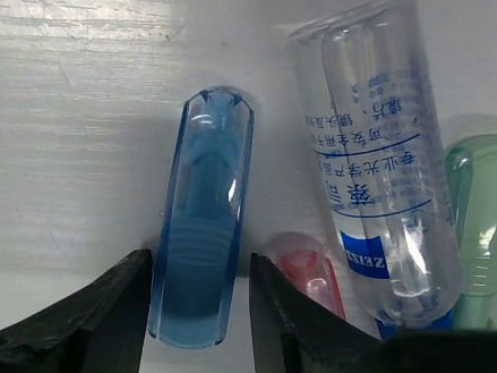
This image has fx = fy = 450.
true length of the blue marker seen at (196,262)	83 millimetres
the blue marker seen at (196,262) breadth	23 millimetres
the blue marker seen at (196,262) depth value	135 millimetres
